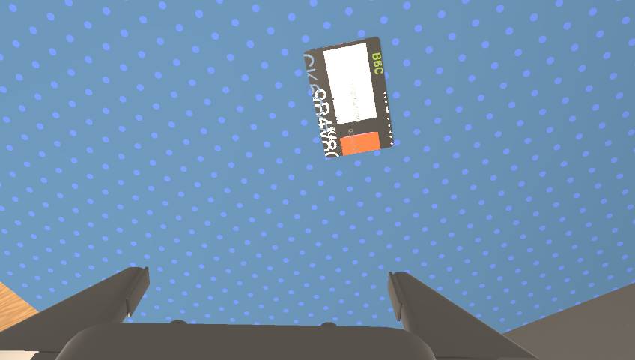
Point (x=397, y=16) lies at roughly thirty-two centimetres from the camera.
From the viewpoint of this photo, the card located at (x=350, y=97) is thirty-five centimetres away.
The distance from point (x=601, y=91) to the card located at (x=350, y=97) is eighteen centimetres.
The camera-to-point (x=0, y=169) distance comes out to thirty-eight centimetres.
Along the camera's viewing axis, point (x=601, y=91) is thirty-four centimetres out.
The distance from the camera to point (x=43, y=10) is thirty-two centimetres.
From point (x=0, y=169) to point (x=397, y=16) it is thirty-three centimetres.
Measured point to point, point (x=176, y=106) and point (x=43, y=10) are ten centimetres apart.
